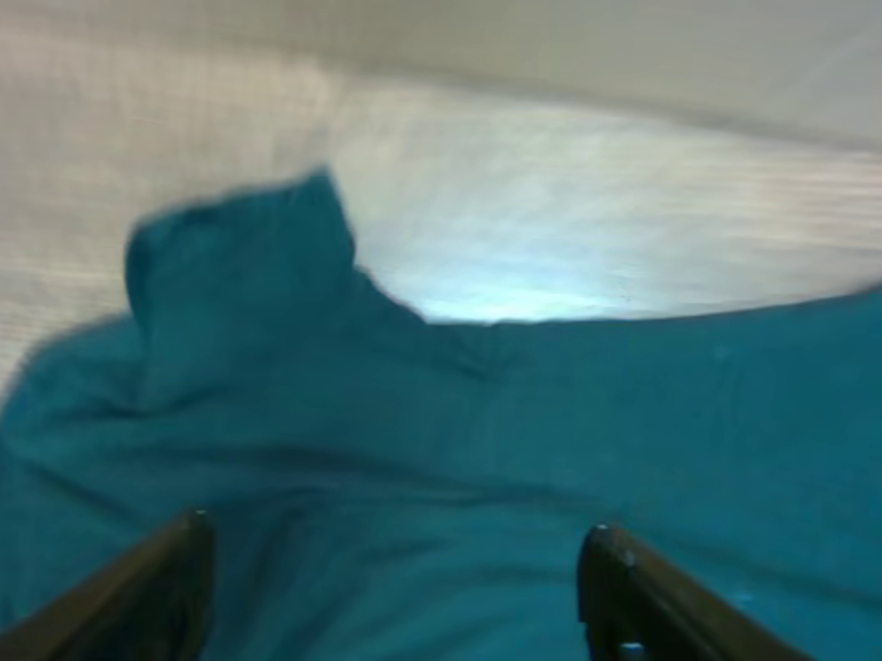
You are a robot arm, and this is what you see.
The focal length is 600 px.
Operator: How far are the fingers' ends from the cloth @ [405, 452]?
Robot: 28.1cm
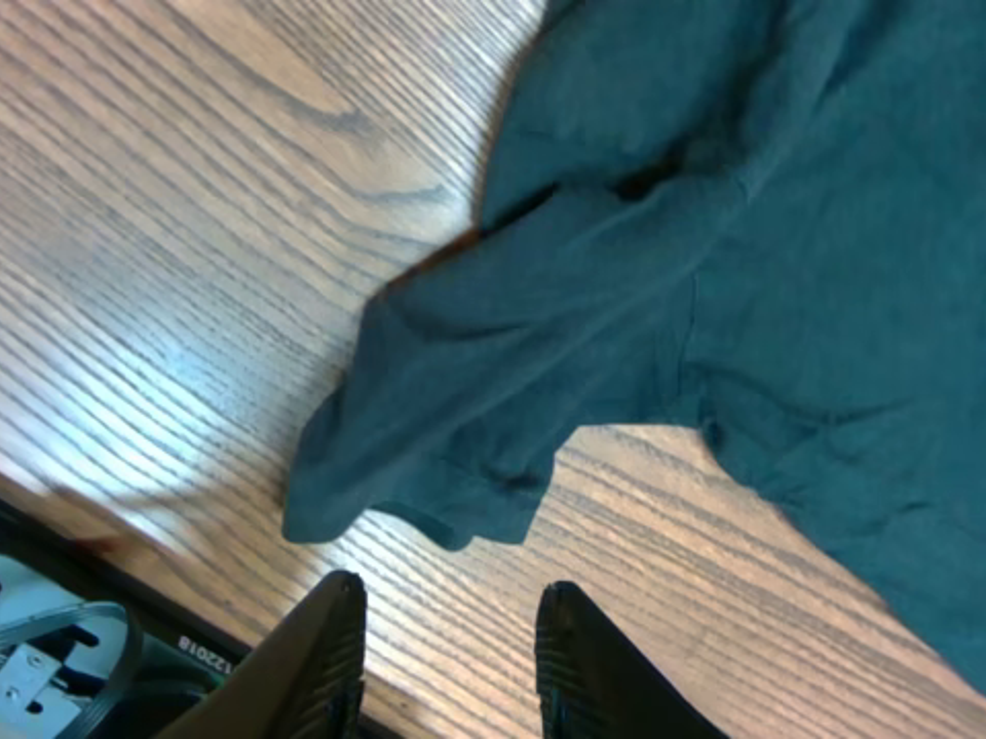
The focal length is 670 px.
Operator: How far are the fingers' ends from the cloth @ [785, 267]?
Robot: 22.1cm
